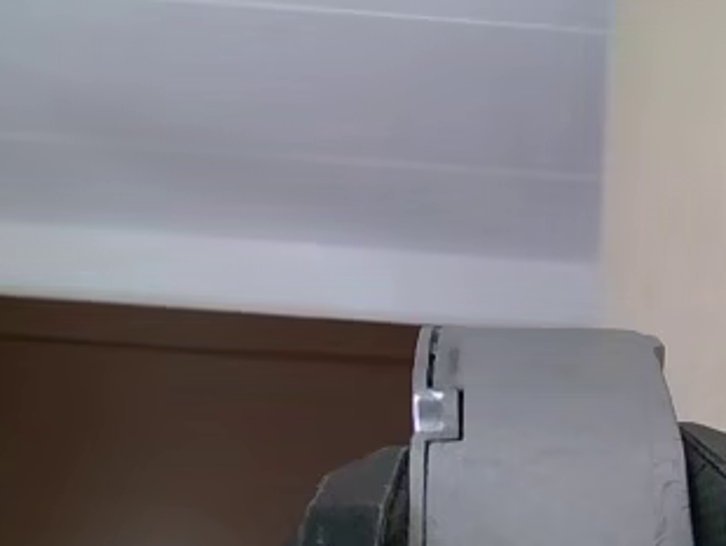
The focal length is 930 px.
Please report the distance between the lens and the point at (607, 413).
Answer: ~9.0 cm
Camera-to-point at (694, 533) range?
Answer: ~8.1 cm
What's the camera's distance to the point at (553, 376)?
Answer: ~9.7 cm
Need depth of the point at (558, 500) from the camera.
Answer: ~8.1 cm
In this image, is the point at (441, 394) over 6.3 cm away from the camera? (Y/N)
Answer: Y
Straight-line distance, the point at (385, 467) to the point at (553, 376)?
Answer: ~2.1 cm
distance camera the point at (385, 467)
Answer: ~8.9 cm
